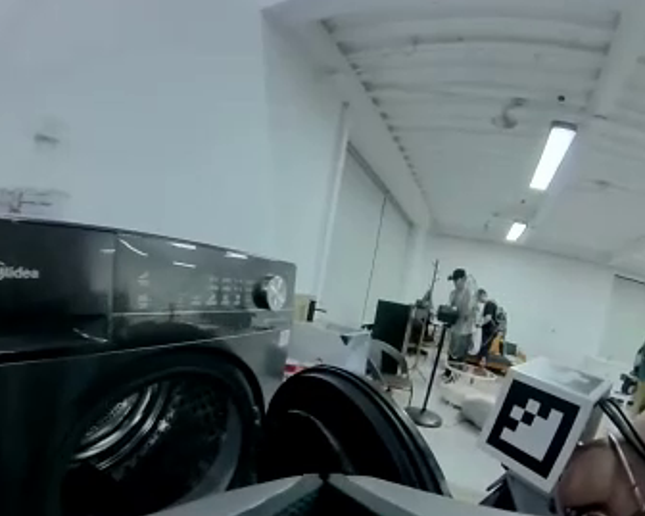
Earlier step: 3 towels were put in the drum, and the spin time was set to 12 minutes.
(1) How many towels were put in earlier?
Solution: 3 towels were put in earlier.
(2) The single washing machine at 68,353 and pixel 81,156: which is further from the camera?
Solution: Pixel 81,156
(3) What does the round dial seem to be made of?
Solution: Shiny metal or metallic plastic
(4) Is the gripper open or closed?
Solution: The gripper looks closed, with its jaws nearly touching.
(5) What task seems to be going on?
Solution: Loading or unloading laundry
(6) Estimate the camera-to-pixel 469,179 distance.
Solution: 12.3 feet
